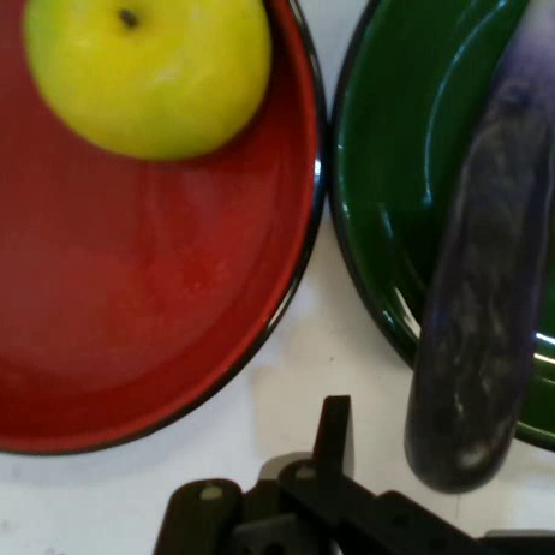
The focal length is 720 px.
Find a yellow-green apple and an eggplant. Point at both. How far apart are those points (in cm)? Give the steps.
Yellow-green apple: at (147, 73), depth ~ 24.5 cm
Eggplant: at (483, 263), depth ~ 24.3 cm
Difference across the image ~ 12.9 cm
Depth difference = 24.5 - 24.3 = 0.2 cm
Straight-line distance = sqrt(difference across the image**2 + depth difference**2) = sqrt(12.9**2 + 0.2**2) = 12.9 cm
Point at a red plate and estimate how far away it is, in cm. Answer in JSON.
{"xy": [136, 312], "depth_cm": 32.3}
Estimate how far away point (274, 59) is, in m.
0.29
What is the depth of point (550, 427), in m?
0.28
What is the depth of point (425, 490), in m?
0.32
